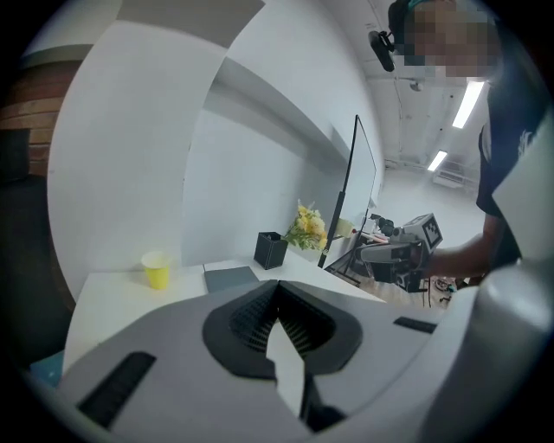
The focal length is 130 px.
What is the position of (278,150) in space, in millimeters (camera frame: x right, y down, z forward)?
(15, -387, 706)

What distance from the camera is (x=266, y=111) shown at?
0.572 meters

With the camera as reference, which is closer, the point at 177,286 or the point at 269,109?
the point at 177,286

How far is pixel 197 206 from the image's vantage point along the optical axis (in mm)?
502

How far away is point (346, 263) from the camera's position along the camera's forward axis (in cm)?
236.3

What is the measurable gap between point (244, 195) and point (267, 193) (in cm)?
14.7

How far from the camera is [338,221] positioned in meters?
0.796

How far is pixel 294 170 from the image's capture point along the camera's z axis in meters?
0.844

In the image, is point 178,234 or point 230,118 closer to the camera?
point 178,234

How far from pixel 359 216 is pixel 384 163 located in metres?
3.775

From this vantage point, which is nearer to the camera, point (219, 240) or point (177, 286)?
point (177, 286)

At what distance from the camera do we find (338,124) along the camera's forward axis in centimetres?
80.7

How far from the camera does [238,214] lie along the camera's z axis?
25.66 inches

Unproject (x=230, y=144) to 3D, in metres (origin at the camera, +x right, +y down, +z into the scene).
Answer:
(-0.200, -0.329, 0.520)

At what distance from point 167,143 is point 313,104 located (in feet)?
2.443

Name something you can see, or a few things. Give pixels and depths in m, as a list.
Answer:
- holder (270,250): 0.453 m
- notebook (229,278): 0.363 m

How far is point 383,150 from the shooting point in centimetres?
269.6

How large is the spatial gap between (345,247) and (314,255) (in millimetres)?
1502
